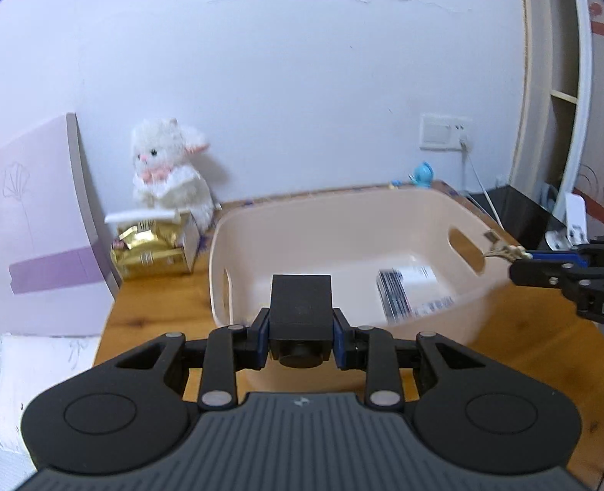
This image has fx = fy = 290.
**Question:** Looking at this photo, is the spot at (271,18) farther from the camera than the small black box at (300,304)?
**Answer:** yep

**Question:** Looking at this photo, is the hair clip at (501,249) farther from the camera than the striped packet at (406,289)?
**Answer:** nope

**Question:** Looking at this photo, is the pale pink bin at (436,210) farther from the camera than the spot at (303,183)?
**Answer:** nope

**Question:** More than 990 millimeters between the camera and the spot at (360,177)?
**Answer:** nope

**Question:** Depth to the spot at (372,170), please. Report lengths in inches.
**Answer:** 26.2 inches

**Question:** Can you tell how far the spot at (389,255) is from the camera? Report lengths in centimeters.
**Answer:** 42.4 centimeters

